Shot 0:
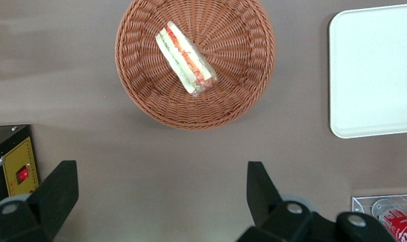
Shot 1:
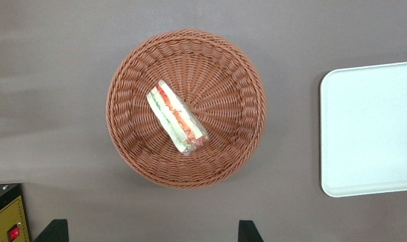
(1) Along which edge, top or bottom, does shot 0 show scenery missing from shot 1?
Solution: Bottom
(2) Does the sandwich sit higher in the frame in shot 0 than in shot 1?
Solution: Yes
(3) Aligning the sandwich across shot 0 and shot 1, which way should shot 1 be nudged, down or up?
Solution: Up
